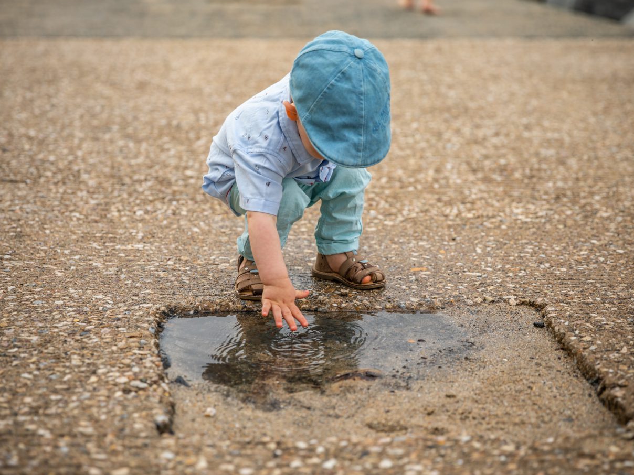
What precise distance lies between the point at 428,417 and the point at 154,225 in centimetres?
169

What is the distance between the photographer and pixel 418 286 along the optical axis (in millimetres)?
2693

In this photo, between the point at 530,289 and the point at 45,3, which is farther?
the point at 45,3

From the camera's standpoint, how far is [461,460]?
1.78m

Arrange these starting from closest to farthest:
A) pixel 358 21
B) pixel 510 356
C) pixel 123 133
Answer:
pixel 510 356
pixel 123 133
pixel 358 21

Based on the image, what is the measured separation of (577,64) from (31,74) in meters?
4.43

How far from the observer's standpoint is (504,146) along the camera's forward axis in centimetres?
428

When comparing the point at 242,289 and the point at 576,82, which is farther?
the point at 576,82

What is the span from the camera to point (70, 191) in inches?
138

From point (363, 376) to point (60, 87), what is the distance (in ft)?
13.0

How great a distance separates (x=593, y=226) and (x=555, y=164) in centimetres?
86

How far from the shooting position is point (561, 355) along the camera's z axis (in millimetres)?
2261

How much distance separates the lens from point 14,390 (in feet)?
6.47

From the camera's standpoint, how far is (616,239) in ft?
10.1

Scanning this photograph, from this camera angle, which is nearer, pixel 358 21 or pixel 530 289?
pixel 530 289

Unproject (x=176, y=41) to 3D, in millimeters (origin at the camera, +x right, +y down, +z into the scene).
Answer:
(-1304, -1820, 6638)

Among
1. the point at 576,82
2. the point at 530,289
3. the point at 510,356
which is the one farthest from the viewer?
the point at 576,82

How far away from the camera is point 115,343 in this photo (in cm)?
222

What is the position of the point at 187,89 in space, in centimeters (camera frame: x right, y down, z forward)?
(-95, -109, 524)

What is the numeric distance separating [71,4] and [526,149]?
6.35 metres

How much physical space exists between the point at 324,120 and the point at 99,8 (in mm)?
7023

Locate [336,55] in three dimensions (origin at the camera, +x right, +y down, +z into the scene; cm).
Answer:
(6, -53, 208)

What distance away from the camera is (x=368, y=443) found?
1.84 meters
